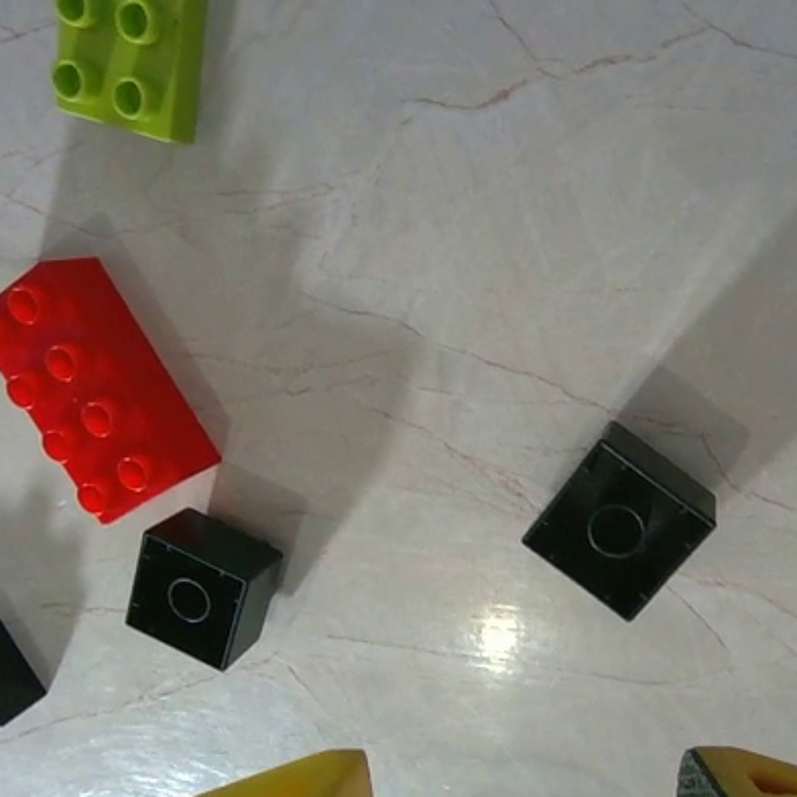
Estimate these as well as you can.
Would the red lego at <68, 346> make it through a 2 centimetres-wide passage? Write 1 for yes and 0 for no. 0
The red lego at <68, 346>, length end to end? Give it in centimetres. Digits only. 6.1
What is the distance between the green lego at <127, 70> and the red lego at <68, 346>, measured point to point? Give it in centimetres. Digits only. 6.7
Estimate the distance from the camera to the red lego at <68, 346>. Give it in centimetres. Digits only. 19.7
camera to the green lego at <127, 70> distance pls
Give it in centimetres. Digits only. 18.4
